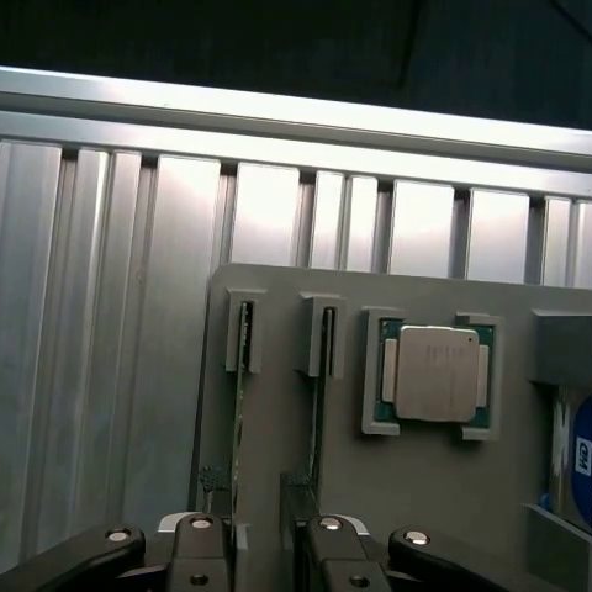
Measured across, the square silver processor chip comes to four centimetres.
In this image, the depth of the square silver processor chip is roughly twenty-two centimetres.
